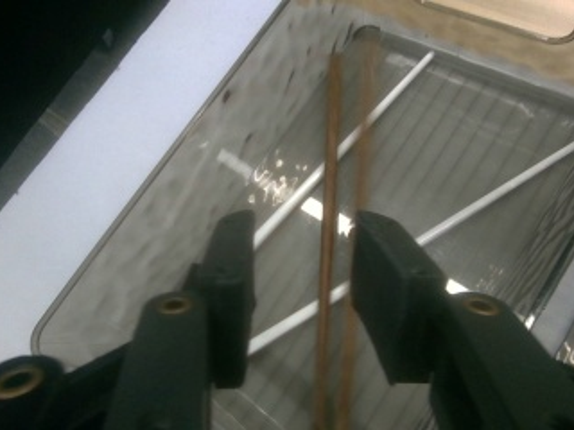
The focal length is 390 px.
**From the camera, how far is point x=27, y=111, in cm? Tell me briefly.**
Point x=27, y=111 lies at roughly 105.3 cm from the camera.

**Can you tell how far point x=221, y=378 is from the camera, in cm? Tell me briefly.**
From the lens, point x=221, y=378 is about 7.4 cm away.

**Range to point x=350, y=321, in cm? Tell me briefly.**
From where the picture was taken, point x=350, y=321 is about 20.6 cm away.

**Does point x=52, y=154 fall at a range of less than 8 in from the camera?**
No.

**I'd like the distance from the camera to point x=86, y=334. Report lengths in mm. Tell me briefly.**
Looking through the camera, point x=86, y=334 is about 187 mm away.

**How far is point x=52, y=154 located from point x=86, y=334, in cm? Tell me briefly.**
Point x=52, y=154 and point x=86, y=334 are 17.0 cm apart.

